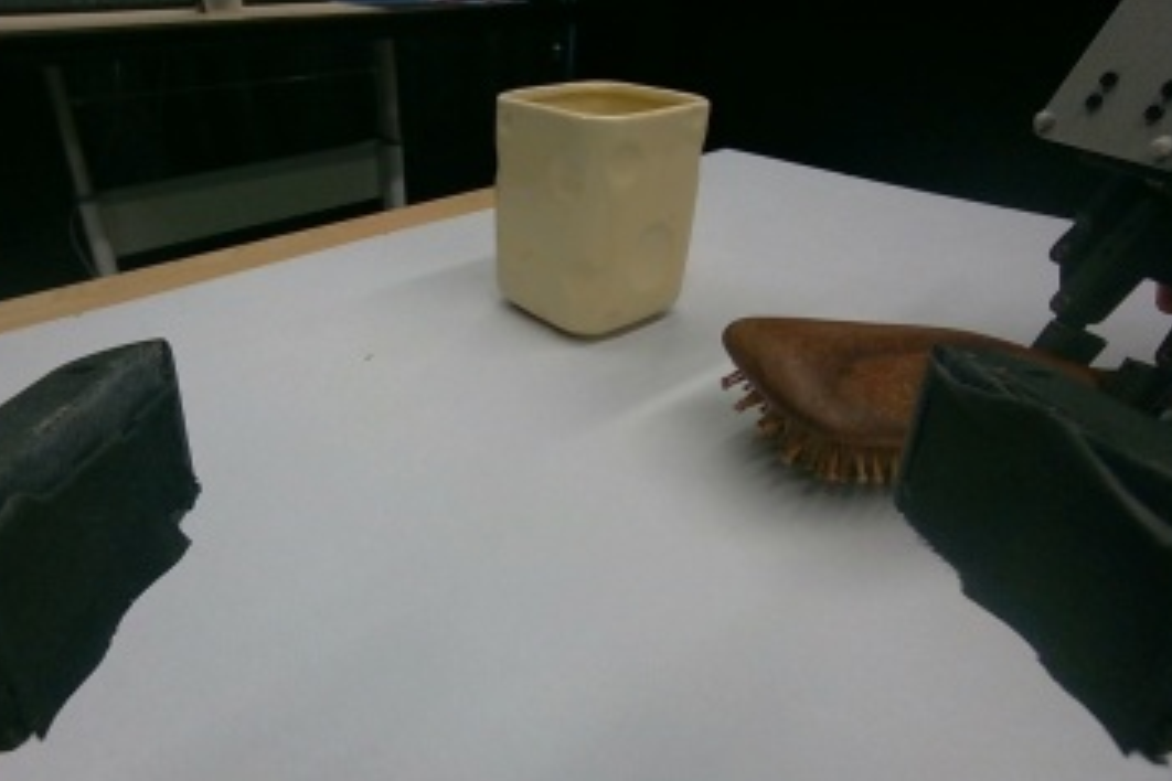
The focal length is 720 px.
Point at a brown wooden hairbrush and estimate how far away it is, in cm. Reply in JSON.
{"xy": [826, 372], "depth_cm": 25.6}
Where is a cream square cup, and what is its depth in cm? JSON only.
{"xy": [604, 137], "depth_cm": 30.7}
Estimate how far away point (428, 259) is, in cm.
46.9
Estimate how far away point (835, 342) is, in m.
0.27
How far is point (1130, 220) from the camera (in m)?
0.27
